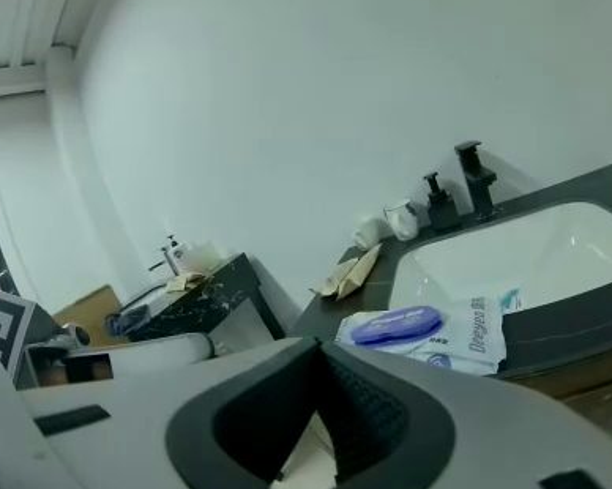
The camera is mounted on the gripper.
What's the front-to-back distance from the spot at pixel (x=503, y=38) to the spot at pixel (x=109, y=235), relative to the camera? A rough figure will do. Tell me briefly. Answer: Around 996 mm, I think.
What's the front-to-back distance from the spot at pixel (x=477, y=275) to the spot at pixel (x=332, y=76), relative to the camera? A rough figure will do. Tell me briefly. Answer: Around 77 mm, I think.
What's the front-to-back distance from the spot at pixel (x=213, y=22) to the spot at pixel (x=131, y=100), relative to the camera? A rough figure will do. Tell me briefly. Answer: Around 315 mm, I think.
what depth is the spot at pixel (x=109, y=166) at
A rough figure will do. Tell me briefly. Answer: Somewhere near 1202 mm.
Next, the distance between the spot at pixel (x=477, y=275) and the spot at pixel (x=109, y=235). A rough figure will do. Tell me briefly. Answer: Somewhere around 1858 mm.
